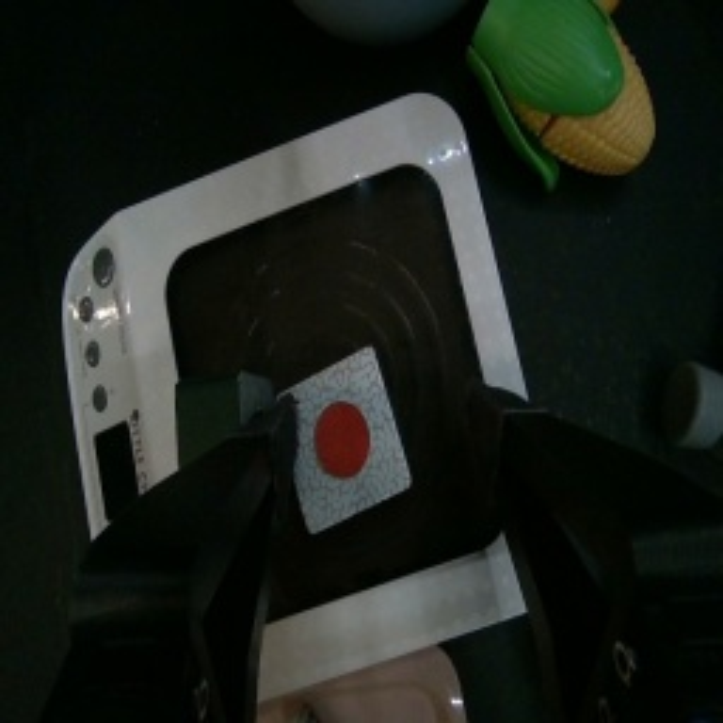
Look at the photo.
The green-and-yellow toy vegetable located at (580, 72) from the stove located at (487, 283), distance in centimetres? Answer in a sentence.

It comes to 7.1 cm.

What is the distance between the camera and point (521, 139) in centimetres? Tell me briefly.

About 18.6 cm from the camera.

How far away does the stove located at (487, 283) sit from the point where this was shot in centimetres? Tell me briefly.

17.1 cm.

I'd like the distance from the camera to point (145, 334). [centimetres] Tell me briefly.

17.7 cm, roughly.

